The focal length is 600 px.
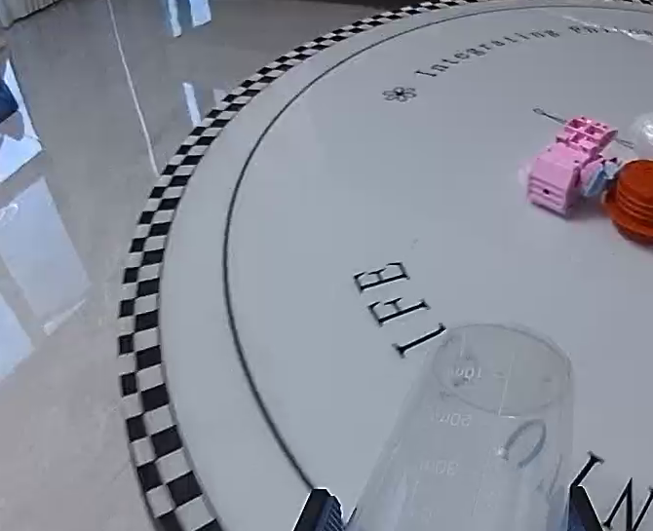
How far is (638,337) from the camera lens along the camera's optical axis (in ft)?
0.753

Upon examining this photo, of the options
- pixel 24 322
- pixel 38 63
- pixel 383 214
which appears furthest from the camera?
pixel 38 63

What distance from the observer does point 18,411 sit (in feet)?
2.617

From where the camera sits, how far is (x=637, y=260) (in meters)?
0.265

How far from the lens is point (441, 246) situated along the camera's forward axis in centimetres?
28.7

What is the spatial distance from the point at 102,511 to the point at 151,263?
488mm

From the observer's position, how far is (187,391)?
0.791ft

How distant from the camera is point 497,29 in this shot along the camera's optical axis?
1.672 feet

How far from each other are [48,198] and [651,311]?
4.181ft

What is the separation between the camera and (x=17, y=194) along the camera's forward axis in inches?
50.83

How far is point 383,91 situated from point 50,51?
2262 millimetres

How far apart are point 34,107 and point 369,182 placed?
1.735m

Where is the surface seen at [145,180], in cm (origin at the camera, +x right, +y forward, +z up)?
(-37.5, 120.2, 18.2)

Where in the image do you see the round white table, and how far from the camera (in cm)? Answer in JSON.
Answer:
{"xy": [349, 221], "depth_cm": 31.0}

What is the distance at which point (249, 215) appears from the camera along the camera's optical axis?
326mm

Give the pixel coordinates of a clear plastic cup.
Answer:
(466, 474)

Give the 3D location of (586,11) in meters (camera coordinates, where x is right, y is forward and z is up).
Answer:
(0.253, 0.552, 0.279)

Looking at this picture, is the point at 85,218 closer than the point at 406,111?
No

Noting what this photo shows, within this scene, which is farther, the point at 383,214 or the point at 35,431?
the point at 35,431
